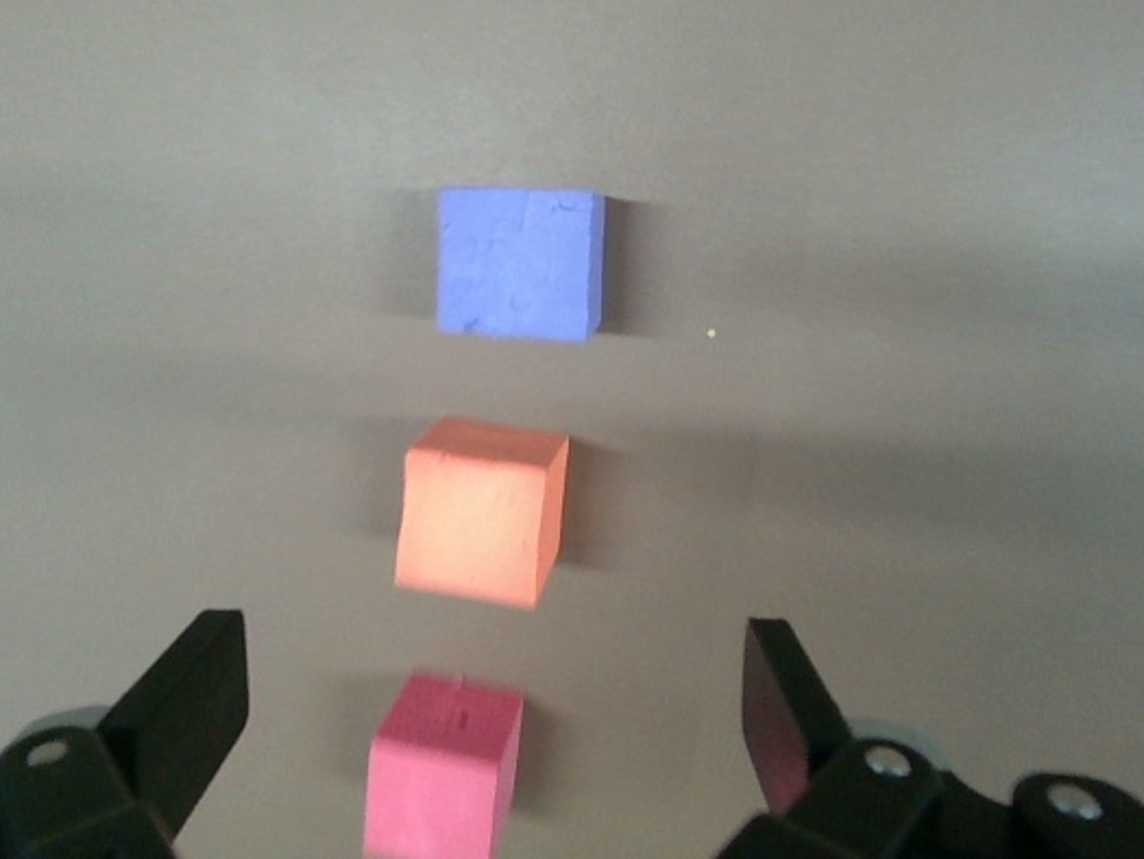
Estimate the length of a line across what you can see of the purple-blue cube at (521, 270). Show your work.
Physical size ≈ 5.8 cm
Edges: (521, 188), (521, 336)
Size in pixels = 336 - 188 = 148 px
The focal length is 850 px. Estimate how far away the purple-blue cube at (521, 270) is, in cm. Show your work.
Distance = focal length · physical size / size in pixels = 850 · 5.8 / 148 = 33.3 cm
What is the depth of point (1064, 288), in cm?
35.7
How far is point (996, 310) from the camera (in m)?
0.363
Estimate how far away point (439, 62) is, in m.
0.382
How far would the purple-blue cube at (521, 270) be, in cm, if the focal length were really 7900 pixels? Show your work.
Distance = focal length · physical size / size in pixels = 7900 · 5.8 / 148 = 309.6 cm
